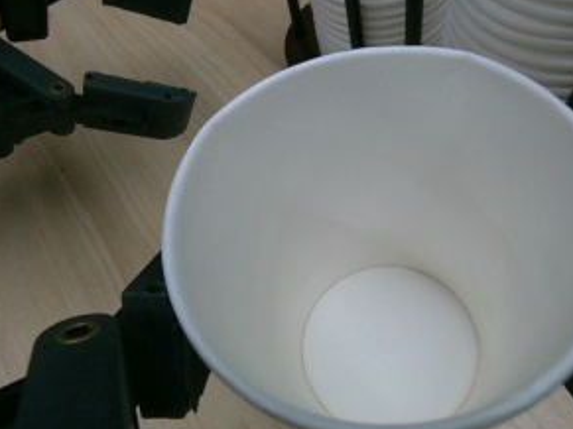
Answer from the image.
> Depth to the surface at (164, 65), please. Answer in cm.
29.2 cm.
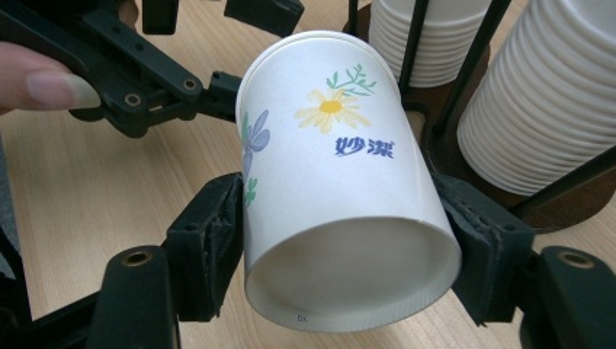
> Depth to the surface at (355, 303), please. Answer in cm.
8.5 cm.
